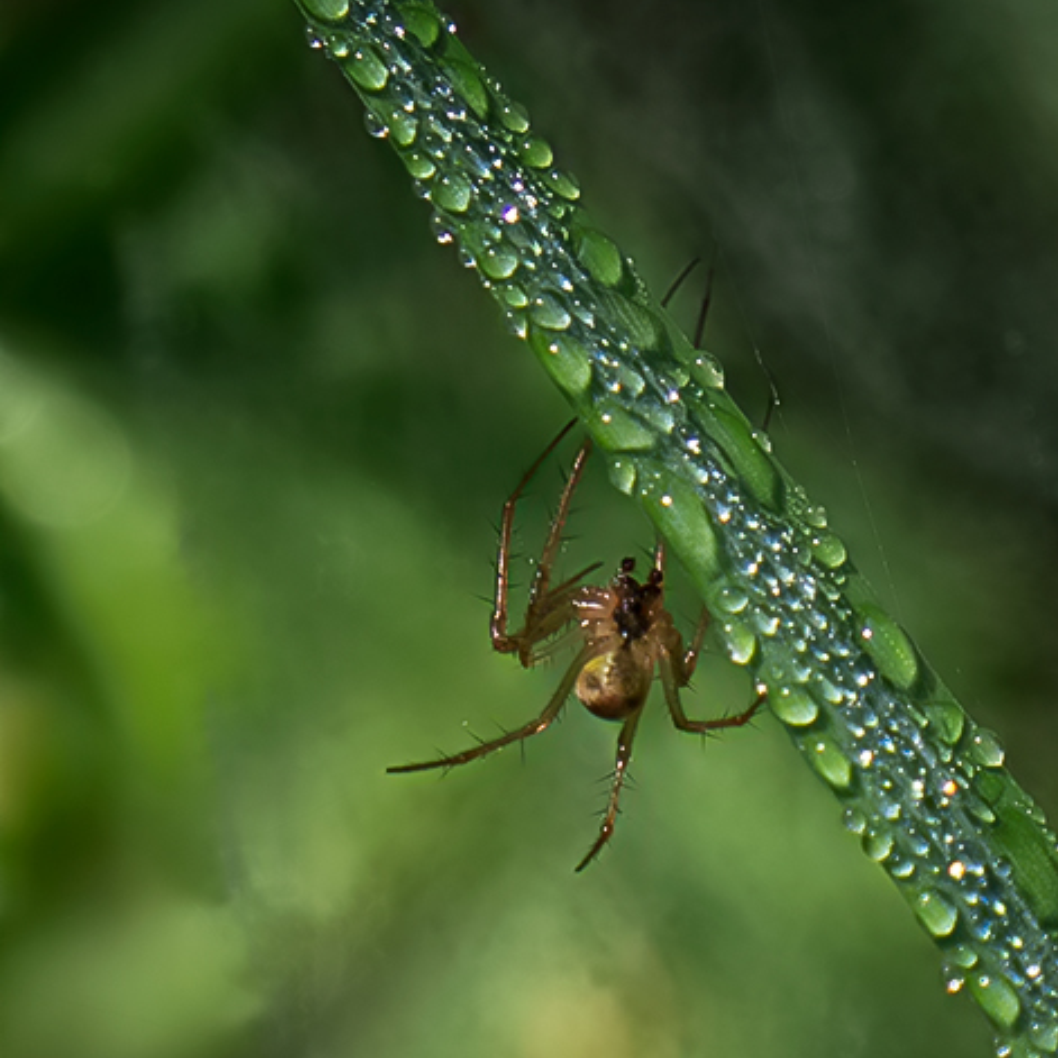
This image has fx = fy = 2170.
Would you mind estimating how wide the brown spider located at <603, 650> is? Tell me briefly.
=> About 11 millimetres.
